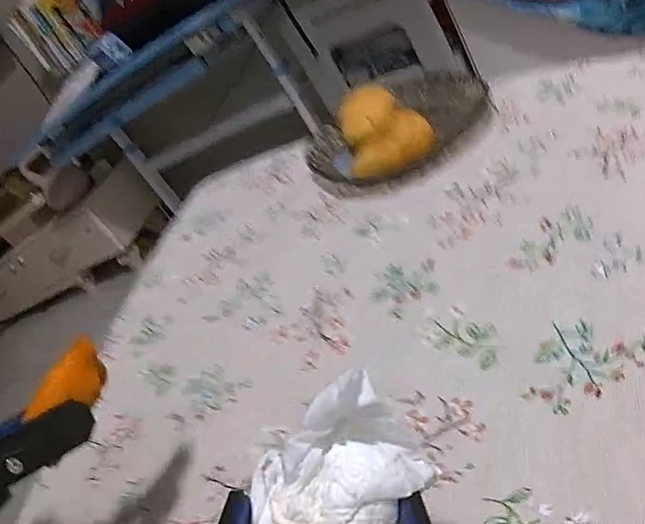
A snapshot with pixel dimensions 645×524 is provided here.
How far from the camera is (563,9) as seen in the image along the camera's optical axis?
90.9 centimetres

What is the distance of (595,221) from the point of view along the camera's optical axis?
23.5cm

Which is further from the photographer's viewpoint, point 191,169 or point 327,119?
point 191,169

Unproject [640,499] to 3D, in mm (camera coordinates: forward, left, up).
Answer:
(129, -102, -69)

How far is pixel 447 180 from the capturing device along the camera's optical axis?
1.069ft

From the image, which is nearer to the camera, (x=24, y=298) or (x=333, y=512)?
(x=333, y=512)

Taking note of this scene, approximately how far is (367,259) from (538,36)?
0.990 m

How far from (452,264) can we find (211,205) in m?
0.281

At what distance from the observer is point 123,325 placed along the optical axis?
0.397m

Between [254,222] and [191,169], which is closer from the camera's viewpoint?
[254,222]

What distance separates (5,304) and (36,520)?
7.112 feet

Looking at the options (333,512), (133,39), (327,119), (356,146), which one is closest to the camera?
(333,512)

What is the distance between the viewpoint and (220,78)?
58.66 inches

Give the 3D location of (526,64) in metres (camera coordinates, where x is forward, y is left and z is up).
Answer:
(1.070, -0.455, 0.478)

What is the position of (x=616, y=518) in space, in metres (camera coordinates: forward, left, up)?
(0.128, -0.094, -0.075)

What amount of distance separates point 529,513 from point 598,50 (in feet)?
3.801

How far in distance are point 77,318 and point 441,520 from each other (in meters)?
1.799

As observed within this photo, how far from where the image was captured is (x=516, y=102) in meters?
0.361

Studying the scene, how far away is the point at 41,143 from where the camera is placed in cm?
123.1

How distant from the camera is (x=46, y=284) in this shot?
72.61 inches

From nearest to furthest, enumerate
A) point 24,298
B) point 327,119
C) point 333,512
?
point 333,512
point 327,119
point 24,298

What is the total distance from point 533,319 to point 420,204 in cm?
12.8

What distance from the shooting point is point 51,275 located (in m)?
1.803
